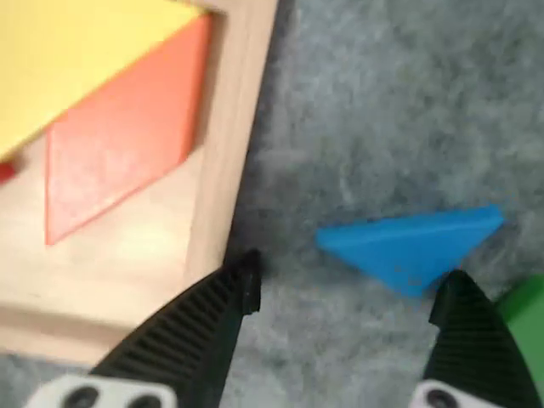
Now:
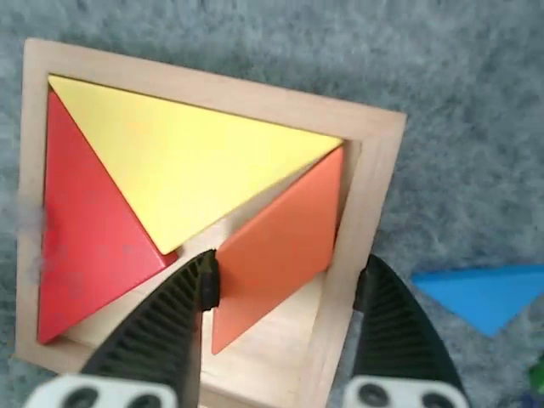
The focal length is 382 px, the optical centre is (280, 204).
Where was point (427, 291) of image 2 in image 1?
[334, 248]
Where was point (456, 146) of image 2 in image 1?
[374, 56]
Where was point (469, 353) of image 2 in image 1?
[391, 320]
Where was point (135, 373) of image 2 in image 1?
on the gripper
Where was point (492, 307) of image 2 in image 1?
[413, 267]
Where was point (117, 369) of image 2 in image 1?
on the gripper
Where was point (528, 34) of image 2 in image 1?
out of view
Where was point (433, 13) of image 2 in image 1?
out of view
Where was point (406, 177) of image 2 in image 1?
[308, 99]
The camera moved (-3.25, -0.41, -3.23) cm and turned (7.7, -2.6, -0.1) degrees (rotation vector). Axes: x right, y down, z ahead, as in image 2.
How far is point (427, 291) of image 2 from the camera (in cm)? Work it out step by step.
Match in image 1: (334, 248)
Lens distortion: small
With the camera's turn undone = (334, 248) rotated by (-7.7, 2.6, 0.1) degrees = (353, 302)
Parallax in x = 353 - 427 = -74 px
Pixels from centre = 353 - 280 = 73 px
Depth = (focal length * move right - pixels from centre * move ahead) / parallax = (382 * (-3.25) - 73 * (-3.23)) / (-74) = (-1241.5 - (-235.79)) / (-74) = -1005.71 / (-74) = 13.6 cm
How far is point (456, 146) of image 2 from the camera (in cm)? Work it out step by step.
Match in image 1: (374, 56)
Lens distortion: small
With the camera's turn undone = (374, 56) rotated by (-7.7, 2.6, 0.1) degrees = (389, 111)
Parallax in x = 389 - 456 = -67 px
Pixels from centre = 389 - 280 = 109 px
Depth = (focal length * move right - pixels from centre * move ahead) / parallax = (382 * (-3.25) - 109 * (-3.23)) / (-67) = (-1241.5 - (-352.07)) / (-67) = -889.43 / (-67) = 13.3 cm
